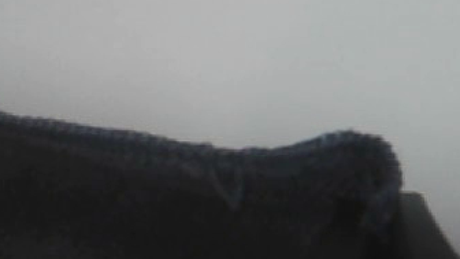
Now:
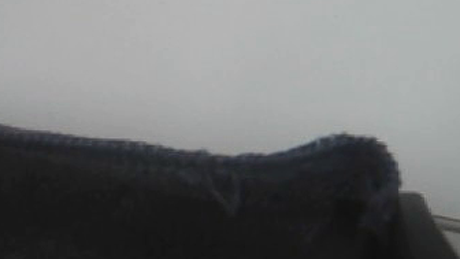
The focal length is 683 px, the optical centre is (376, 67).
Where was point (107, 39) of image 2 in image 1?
[134, 89]
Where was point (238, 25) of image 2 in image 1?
[254, 76]
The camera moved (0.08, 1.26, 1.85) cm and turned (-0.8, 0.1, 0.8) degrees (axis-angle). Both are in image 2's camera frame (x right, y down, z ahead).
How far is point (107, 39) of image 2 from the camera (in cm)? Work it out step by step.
Match in image 1: (134, 89)
Lens distortion: small
Corrected for the turn = (134, 89) rotated by (0.8, -0.1, -0.8) degrees = (133, 83)
Disparity in y = 83 - 39 = 44 px
Pixels from centre = 83 - 67 = 16 px
Depth = (focal length * move down - pixels from centre * move ahead) / disparity = (683 * 1.26 - 16 * 1.85) / 44 = (860.58 - 29.6) / 44 = 830.98 / 44 = 18.9 cm
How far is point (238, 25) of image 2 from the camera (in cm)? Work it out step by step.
Match in image 1: (254, 76)
Lens distortion: small
Corrected for the turn = (254, 76) rotated by (0.8, -0.1, -0.8) degrees = (253, 68)
Disparity in y = 68 - 25 = 43 px
Pixels from centre = 68 - 67 = 1 px
Depth = (focal length * move down - pixels from centre * move ahead) / disparity = (683 * 1.26 - 1 * 1.85) / 43 = (860.58 - 1.85) / 43 = 858.73 / 43 = 20.0 cm
